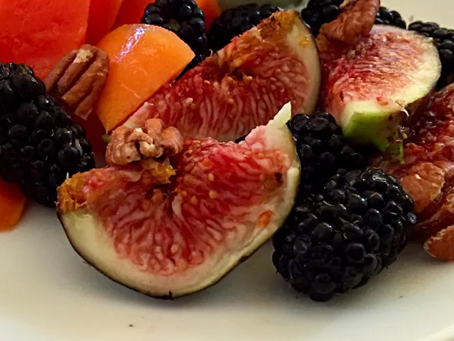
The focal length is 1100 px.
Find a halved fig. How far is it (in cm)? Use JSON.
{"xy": [182, 211], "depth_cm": 23.5}
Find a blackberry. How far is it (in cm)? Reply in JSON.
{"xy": [20, 129], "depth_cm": 24.3}
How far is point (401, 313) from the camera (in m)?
0.215
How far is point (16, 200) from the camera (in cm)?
24.6
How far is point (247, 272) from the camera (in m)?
0.234
